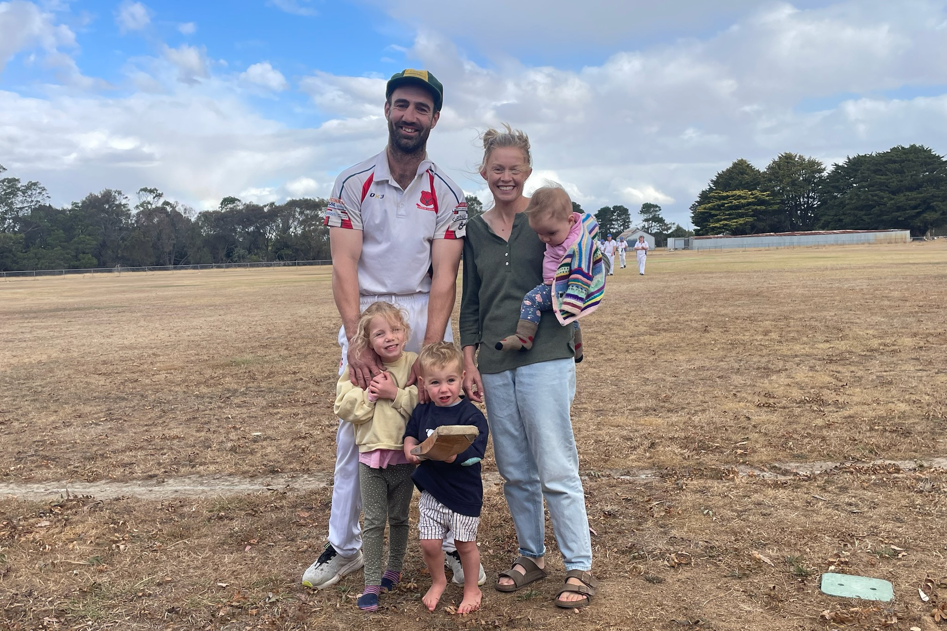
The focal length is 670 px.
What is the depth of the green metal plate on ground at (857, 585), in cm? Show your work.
Edges: (821, 582), (893, 591)
Physical span: about 35.7 cm
Span in the image = sqrt((893 - 821)^2 + (591 - 582)^2) = 73 px
Depth = focal length * physical span / span in the image = 670 * 35.7 / 73 = 327.7 cm
